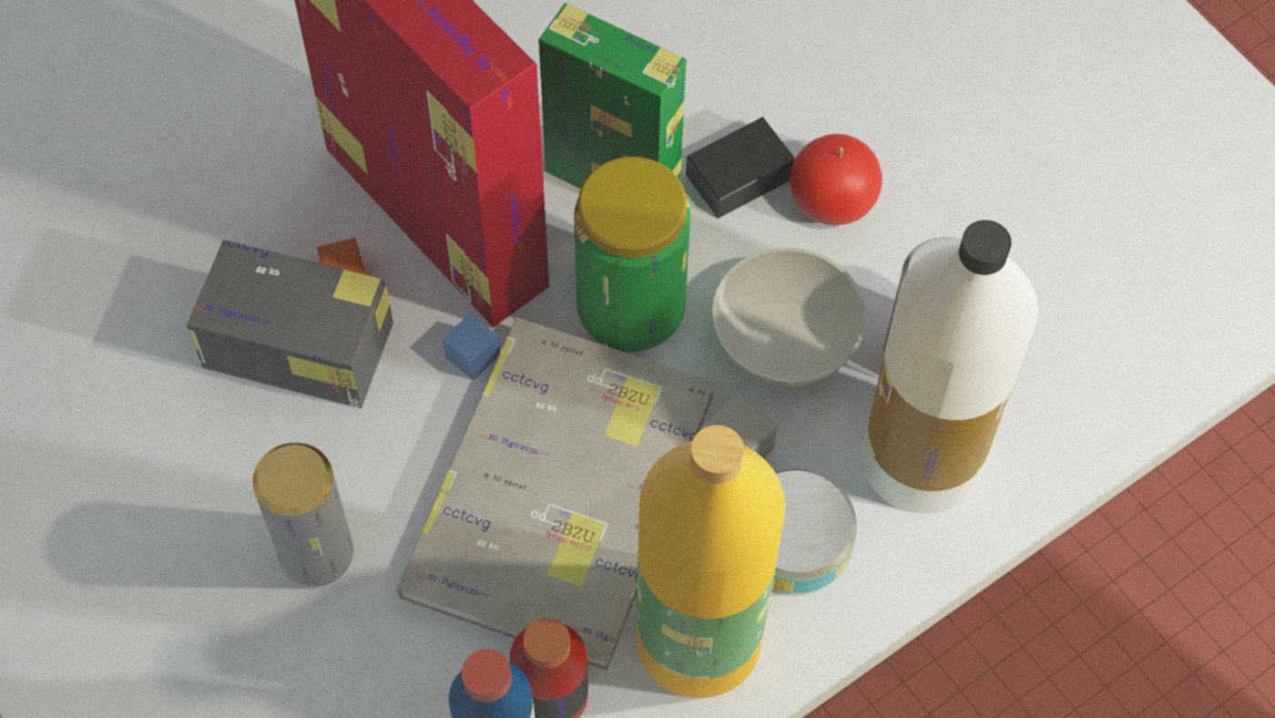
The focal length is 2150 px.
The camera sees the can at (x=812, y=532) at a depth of 1.51 meters.
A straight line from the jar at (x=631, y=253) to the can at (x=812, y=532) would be 0.23 meters long.
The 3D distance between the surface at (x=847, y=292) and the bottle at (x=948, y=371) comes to 0.25 meters.
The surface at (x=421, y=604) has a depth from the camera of 1.51 meters.
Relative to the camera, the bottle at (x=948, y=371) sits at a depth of 1.36 meters.
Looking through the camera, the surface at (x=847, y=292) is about 1.60 meters away.
